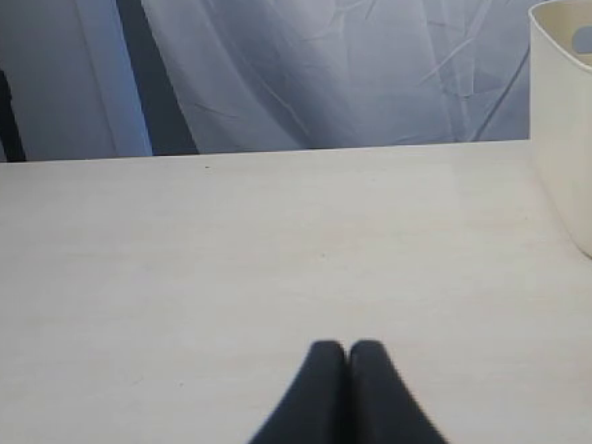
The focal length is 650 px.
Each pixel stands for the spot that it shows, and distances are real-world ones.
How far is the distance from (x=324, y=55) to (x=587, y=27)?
317 millimetres

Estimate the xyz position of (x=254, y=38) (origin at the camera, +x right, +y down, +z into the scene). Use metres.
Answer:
(-0.055, -0.243, 0.871)

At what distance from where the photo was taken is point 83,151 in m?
1.111

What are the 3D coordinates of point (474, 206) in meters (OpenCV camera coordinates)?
(0.153, -0.014, 0.555)

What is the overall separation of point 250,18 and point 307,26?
0.088 metres

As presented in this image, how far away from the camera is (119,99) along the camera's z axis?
104.6 centimetres

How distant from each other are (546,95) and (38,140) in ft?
2.773

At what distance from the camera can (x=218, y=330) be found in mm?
447

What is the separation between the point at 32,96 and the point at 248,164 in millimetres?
546

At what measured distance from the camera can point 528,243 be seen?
0.496 m

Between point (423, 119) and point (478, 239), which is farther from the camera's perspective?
point (423, 119)

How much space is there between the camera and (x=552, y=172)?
0.522 m

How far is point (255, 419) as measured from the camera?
375 millimetres

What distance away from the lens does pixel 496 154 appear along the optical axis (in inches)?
25.15

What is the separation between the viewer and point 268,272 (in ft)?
1.642

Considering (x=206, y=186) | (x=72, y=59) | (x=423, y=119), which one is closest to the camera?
(x=206, y=186)

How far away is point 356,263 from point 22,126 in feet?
2.549

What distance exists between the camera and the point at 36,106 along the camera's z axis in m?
1.071

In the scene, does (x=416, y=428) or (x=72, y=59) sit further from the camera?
(x=72, y=59)

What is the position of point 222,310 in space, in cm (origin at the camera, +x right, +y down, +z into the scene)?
(-5.1, 6.2, 46.6)

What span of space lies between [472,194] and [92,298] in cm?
32.5

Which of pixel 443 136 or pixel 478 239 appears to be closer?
pixel 478 239

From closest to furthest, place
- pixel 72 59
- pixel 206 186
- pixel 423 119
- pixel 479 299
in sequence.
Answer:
pixel 479 299
pixel 206 186
pixel 423 119
pixel 72 59
